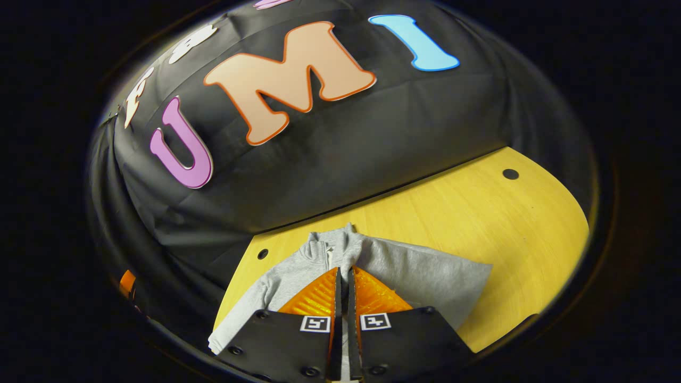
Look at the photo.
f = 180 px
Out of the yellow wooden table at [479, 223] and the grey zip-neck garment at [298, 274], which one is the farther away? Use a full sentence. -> Between the yellow wooden table at [479, 223] and the grey zip-neck garment at [298, 274], the object deeper in the scene is the grey zip-neck garment.
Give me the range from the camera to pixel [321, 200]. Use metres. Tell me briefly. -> Looking through the camera, pixel [321, 200] is about 0.554m away.
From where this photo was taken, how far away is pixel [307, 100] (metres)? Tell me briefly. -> Pixel [307, 100] sits 0.365m from the camera.
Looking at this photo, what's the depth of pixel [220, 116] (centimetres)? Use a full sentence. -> From where the picture was taken, pixel [220, 116] is about 33.6cm away.
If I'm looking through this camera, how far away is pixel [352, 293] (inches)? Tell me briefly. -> The estimated depth of pixel [352, 293] from the camera is 3.6in.
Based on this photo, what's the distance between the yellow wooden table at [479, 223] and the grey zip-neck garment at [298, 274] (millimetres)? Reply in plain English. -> Straight-line distance, the yellow wooden table at [479, 223] to the grey zip-neck garment at [298, 274]: 473mm.
